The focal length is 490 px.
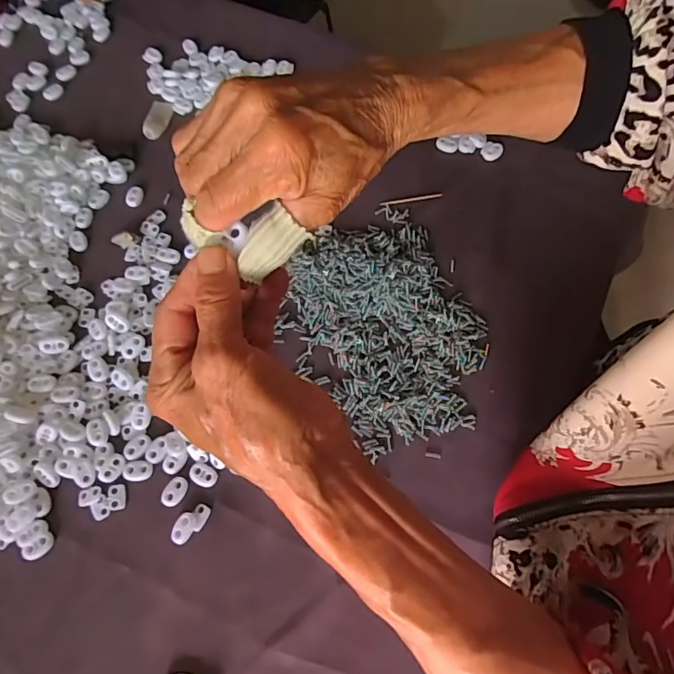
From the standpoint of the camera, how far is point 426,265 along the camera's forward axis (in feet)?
1.474

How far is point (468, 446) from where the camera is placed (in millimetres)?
388

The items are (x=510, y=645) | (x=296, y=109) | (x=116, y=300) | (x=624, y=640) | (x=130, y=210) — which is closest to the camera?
(x=296, y=109)

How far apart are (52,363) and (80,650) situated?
21.7cm

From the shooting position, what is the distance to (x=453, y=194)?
485 mm

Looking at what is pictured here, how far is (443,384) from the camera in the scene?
1.328ft

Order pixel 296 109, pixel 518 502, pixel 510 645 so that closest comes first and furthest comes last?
1. pixel 296 109
2. pixel 510 645
3. pixel 518 502

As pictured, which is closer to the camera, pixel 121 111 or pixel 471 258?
pixel 471 258

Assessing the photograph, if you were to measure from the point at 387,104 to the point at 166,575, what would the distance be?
342 mm

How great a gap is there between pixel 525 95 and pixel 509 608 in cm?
26.3

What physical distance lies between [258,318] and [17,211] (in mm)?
340

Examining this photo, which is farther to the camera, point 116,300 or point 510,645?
point 116,300

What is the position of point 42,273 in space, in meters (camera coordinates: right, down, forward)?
(-0.274, -0.059, 0.451)

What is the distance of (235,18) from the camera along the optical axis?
0.598 meters

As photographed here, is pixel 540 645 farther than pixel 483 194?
No

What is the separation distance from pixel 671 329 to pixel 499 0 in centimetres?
203.3

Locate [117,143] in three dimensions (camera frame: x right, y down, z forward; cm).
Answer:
(-23.0, -20.3, 50.9)

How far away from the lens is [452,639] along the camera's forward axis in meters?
0.215

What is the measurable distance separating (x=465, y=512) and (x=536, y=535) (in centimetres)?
6.1

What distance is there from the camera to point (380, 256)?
1.470 ft

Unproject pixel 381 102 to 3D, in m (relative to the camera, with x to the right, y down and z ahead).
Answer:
(0.021, -0.107, 0.222)

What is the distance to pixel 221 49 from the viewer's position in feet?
1.836

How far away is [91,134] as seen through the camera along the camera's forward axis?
517mm
